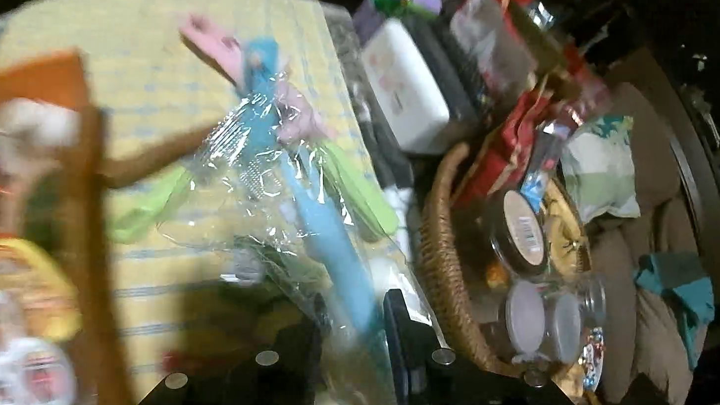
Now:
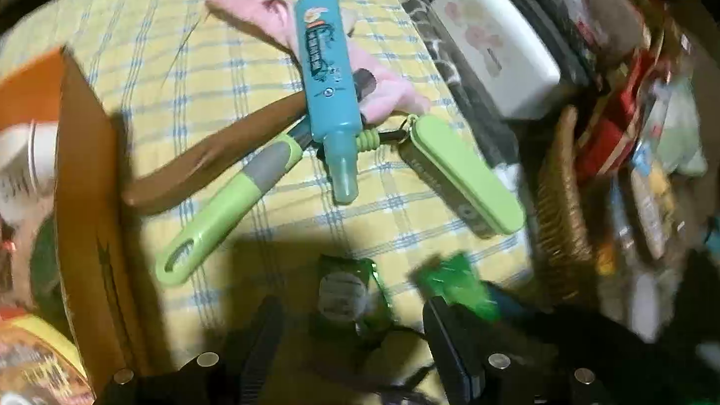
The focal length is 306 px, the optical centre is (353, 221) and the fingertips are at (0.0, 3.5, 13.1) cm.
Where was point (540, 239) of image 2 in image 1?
[420, 248]
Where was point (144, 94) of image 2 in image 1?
[122, 99]
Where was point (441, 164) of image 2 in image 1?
[331, 178]
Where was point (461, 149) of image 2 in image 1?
[354, 170]
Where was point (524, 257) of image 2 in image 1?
[404, 260]
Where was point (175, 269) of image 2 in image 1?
[124, 228]
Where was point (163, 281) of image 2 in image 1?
[114, 236]
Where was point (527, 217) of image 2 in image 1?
[412, 230]
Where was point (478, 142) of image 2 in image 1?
[374, 168]
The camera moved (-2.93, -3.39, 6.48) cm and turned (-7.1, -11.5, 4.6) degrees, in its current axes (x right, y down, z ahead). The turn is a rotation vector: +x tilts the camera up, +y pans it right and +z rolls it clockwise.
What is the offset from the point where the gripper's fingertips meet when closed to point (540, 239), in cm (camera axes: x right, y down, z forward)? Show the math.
Same point in image 1: (420, 248)
Lens distortion: too large to triangulate
Depth ~ 22.8 cm
Right of the camera ~ 16.2 cm
Down from the camera ~ 1.6 cm
From the fingertips = (right, down, depth) - fingertips = (16.2, 1.6, 22.8) - (0.0, 3.5, 13.1) = (16.2, -1.9, 9.7) cm
Would closing now pinch that exact spot? no
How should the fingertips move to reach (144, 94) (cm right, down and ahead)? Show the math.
Same point in image 1: (122, 99)
Lens distortion: too large to triangulate
Depth ~ 18.0 cm
Right of the camera ~ -16.1 cm
Down from the camera ~ -9.7 cm
From the fingertips = (right, down, depth) - fingertips = (-16.1, -9.7, 18.0) - (0.0, 3.5, 13.1) = (-16.1, -13.2, 4.9) cm
Would closing now pinch that exact spot? no
